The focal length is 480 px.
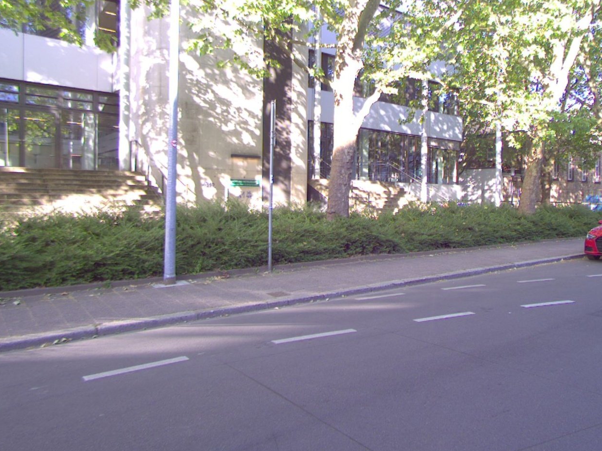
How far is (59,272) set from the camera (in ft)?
24.8

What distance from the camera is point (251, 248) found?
9489 mm

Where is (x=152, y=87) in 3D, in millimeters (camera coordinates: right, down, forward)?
(-5085, -4613, 16729)

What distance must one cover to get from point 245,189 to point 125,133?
4541 millimetres

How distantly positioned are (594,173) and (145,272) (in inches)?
2275

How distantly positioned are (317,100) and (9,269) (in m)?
15.9

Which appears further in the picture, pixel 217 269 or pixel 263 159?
pixel 263 159

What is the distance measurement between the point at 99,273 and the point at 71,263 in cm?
51

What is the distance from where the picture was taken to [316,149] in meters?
21.3

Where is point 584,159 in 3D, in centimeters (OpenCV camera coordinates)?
(2791, -618, 4502)

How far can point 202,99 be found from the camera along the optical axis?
55.9 feet

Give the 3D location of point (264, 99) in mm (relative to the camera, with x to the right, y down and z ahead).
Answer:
(-1403, -4744, 18566)

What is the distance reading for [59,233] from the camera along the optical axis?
811 centimetres

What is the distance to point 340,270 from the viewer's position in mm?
9535

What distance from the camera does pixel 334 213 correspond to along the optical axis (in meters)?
11.5

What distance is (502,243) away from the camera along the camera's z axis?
47.1ft

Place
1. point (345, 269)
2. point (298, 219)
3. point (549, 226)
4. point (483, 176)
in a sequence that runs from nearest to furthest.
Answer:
point (345, 269) < point (298, 219) < point (549, 226) < point (483, 176)

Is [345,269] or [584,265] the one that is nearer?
[345,269]

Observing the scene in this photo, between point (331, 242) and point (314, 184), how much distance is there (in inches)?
414

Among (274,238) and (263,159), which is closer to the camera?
(274,238)

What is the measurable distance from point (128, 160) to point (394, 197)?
1133cm

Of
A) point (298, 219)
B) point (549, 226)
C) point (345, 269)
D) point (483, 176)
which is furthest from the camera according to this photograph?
point (483, 176)

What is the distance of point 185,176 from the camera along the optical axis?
55.6 feet
